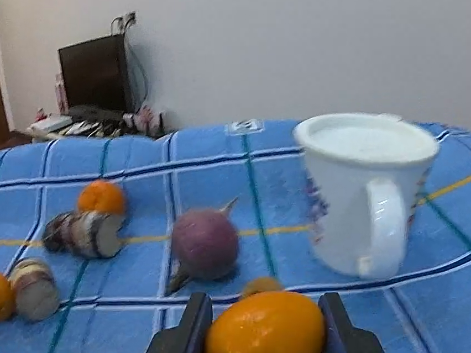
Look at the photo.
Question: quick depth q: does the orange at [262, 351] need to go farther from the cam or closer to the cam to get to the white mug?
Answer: Farther

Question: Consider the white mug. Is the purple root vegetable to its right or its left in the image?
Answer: Left

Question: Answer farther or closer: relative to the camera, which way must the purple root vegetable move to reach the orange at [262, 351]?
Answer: Closer

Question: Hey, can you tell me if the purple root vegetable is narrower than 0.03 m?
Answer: No

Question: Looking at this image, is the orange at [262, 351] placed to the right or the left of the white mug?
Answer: Left

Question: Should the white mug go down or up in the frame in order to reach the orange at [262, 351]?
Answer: Down

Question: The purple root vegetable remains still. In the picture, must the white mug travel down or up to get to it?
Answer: Down

